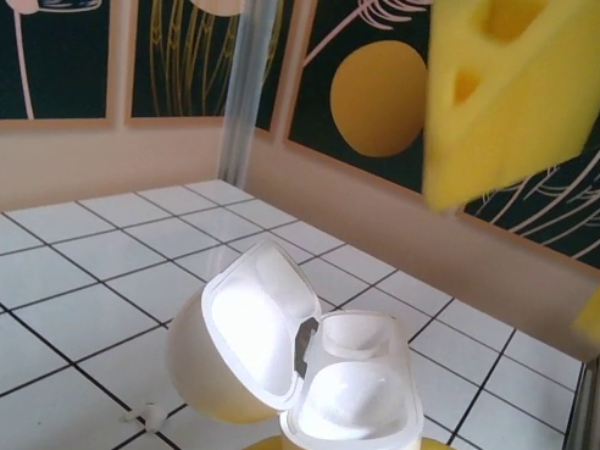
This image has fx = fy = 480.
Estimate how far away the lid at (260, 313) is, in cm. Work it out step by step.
True size: about 2.2 cm
Endpoints: (227, 268), (305, 373)
Size in pixels = sqrt((305 - 227)^2 + (373 - 268)^2) = 131 px
Distance from the camera = focal length * true size / size in pixels = 480 * 2.2 / 131 = 8.1 cm
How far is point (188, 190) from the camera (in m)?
0.834
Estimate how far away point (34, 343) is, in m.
0.429
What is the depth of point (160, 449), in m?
0.369
